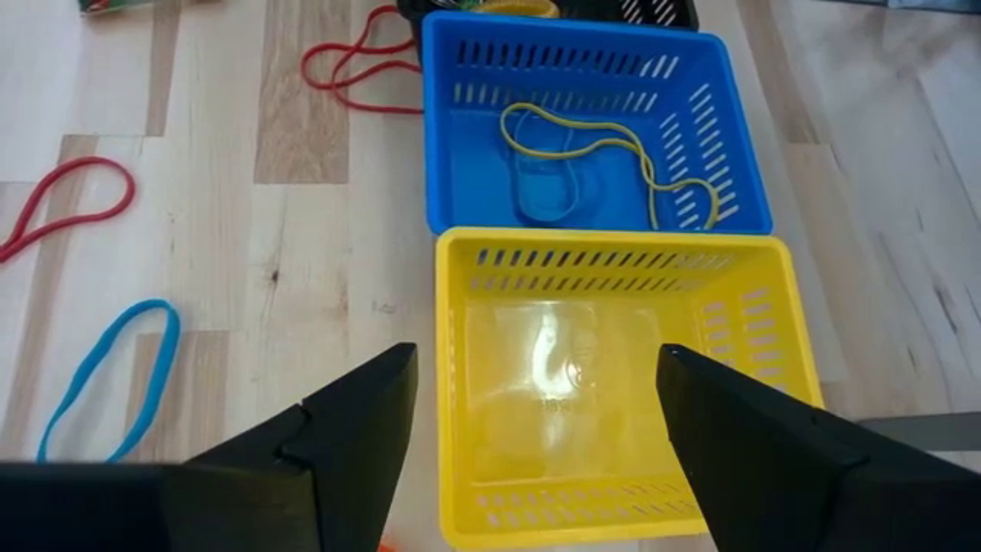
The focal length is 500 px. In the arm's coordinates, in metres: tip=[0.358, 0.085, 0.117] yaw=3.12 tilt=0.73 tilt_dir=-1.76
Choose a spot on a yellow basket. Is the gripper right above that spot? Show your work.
Yellow basket: at (615, 382)
Spot straight below the gripper: (471, 415)
Gap right in the picture ~ 0.071 m
Gap up in the picture ~ 0.017 m
Picture right, in the arm's axes = (cos(yaw), sin(yaw)) = (cos(3.12), sin(3.12)) = (-1.000, 0.022)
Picture up, in the arm's axes = (-sin(yaw), cos(yaw)) = (-0.022, -1.000)
Move = gap right * picture right + gap up * picture up = 0.071 * (-1.000, 0.022) + 0.017 * (-0.022, -1.000) = (-0.071, -0.015) m
Goal = tip + move = (0.358, 0.085) + (-0.071, -0.015) = (0.287, 0.070) m
Distance to move = sqrt((-0.071)**2 + (-0.015)**2) = 0.073 m
Lined up (within 0.02 m)? 0.073 >= 0.02, so no
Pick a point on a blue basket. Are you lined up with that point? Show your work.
Blue basket: at (590, 131)
Spot straight below the gripper: (471, 415)
Gap right in the picture ~ 0.066 m
Gap up in the picture ~ 0.159 m
Picture right, in the arm's axes = (cos(yaw), sin(yaw)) = (cos(3.12), sin(3.12)) = (-1.000, 0.022)
Picture up, in the arm's axes = (-sin(yaw), cos(yaw)) = (-0.022, -1.000)
Move = gap right * picture right + gap up * picture up = 0.066 * (-1.000, 0.022) + 0.159 * (-0.022, -1.000) = (-0.069, -0.158) m
Goal = tip + move = (0.358, 0.085) + (-0.069, -0.158) = (0.289, -0.073) m
Distance to move = sqrt((-0.069)**2 + (-0.158)**2) = 0.172 m
Lined up (within 0.02 m)? 0.172 >= 0.02, so no
